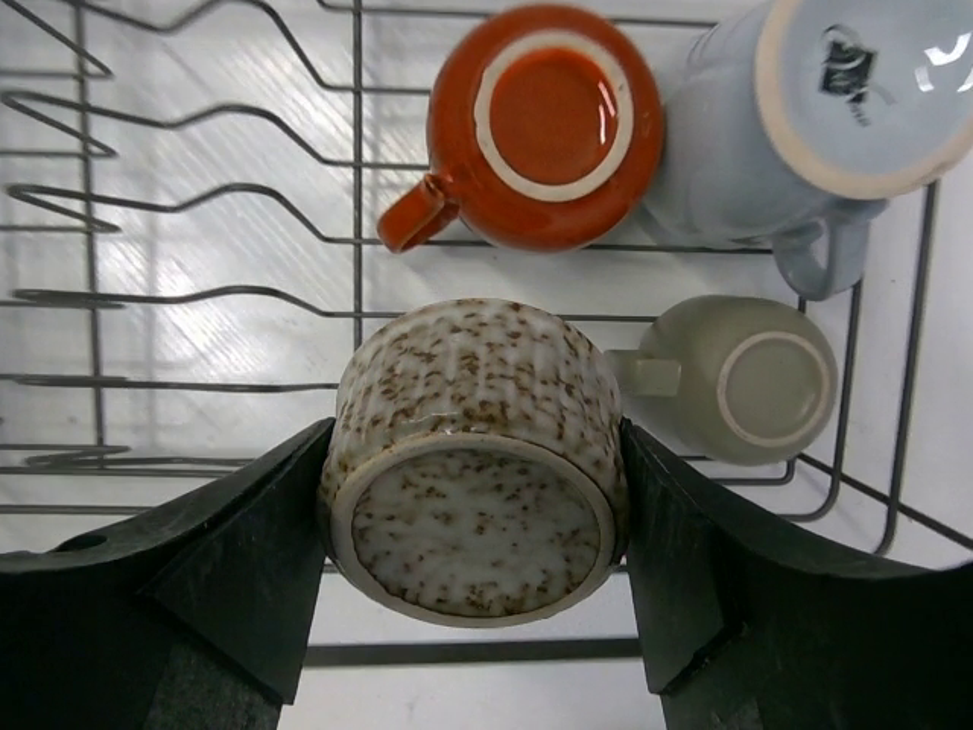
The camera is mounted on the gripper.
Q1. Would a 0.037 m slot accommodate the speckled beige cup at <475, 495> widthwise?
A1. no

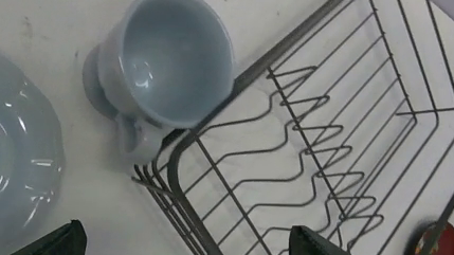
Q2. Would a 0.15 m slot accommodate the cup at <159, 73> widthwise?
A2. yes

